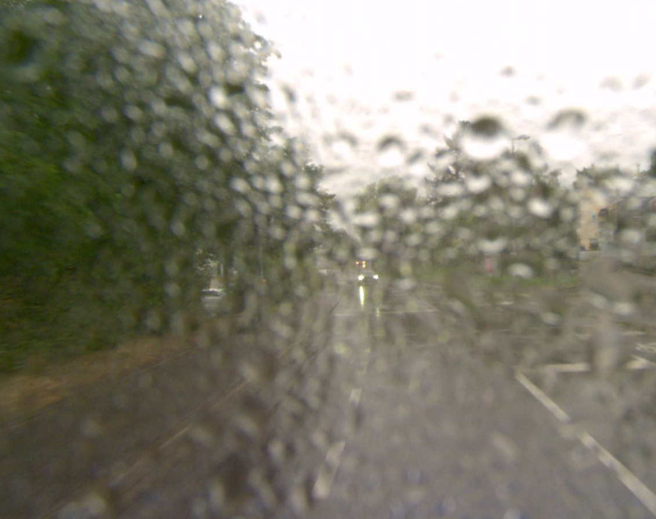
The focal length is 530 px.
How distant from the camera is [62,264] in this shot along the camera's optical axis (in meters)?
6.60

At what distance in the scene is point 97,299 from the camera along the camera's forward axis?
8370 millimetres

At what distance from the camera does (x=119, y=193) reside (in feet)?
26.8

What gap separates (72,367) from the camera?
25.3ft

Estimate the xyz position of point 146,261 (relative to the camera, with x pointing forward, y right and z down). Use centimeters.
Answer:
(977, -300, 5)

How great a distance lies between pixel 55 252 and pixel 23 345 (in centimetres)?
125

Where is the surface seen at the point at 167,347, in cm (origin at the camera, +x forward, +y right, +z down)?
(997, -274, 158)

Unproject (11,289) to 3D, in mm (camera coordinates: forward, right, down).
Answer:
(6796, -3562, 354)

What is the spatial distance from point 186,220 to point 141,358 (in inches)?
163

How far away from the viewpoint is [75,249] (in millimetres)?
6570

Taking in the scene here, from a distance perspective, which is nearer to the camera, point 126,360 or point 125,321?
point 126,360

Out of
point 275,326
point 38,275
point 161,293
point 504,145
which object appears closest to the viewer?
point 38,275

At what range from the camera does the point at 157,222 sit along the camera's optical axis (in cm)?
1025

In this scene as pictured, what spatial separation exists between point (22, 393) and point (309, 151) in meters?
46.7

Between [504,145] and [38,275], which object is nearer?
[38,275]

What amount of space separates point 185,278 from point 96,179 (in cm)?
248

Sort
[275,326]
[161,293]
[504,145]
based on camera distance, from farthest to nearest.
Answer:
[504,145]
[275,326]
[161,293]

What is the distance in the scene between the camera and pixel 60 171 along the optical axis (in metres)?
7.20

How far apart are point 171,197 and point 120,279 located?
2045mm

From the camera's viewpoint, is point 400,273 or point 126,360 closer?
point 126,360

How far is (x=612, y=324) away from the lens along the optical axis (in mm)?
11478

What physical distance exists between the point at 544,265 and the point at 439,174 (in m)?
51.9

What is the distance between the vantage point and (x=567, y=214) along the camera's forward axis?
2786 centimetres
